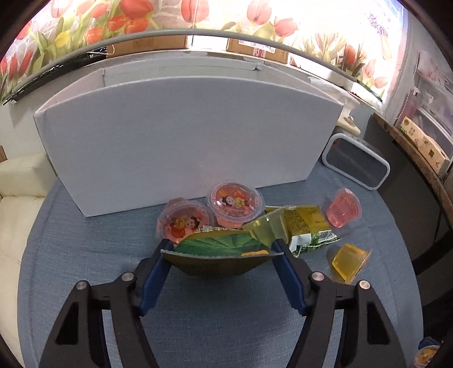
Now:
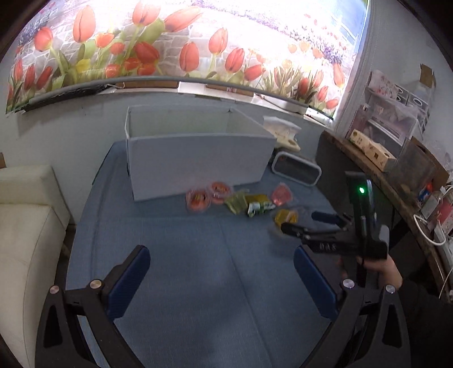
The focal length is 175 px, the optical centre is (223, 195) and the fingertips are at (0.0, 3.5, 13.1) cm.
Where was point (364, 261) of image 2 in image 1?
out of view
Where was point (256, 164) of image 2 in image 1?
[305, 148]
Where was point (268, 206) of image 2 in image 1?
[325, 238]
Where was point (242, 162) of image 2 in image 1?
[281, 144]
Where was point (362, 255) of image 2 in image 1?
out of view
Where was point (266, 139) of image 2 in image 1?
[323, 101]
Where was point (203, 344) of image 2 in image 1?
out of view
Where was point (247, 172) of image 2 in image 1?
[287, 163]
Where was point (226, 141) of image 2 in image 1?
[251, 96]
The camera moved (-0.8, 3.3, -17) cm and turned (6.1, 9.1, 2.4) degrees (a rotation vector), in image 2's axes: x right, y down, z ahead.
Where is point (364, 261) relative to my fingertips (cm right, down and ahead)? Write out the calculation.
Same point in image 1: out of view, so can't triangulate
Estimated depth: about 15.3 cm
Right of the camera: about 17.7 cm
Down from the camera: about 8.2 cm
Offset = (right, down, depth) - fingertips = (17.7, 8.2, 15.3) - (0.0, 3.5, 13.1) = (17.7, 4.7, 2.2) cm
If I closed now, would that point be between the fingertips? no
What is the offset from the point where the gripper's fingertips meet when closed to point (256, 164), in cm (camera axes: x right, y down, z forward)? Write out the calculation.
Same point in image 1: (305, 148)
Lens distortion: too large to triangulate
Estimated depth: about 36.3 cm
Right of the camera: about 7.1 cm
Down from the camera: about -6.7 cm
Offset = (right, down, depth) - fingertips = (7.1, -6.7, 36.3) - (0.0, 3.5, 13.1) = (7.1, -10.2, 23.2) cm
If I closed now, would that point be between the fingertips? no
